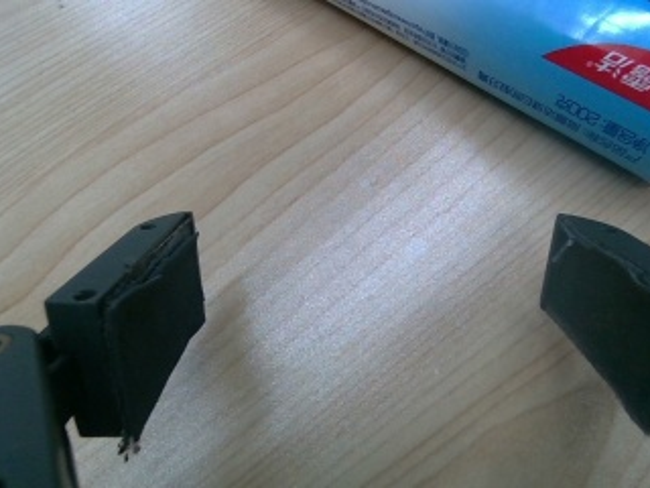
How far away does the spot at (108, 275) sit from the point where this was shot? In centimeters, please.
7.2 cm
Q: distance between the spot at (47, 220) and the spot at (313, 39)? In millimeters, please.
100 mm
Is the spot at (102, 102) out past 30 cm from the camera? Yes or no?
no
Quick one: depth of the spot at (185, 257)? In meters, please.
0.089 m
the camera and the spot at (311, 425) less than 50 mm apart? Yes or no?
no
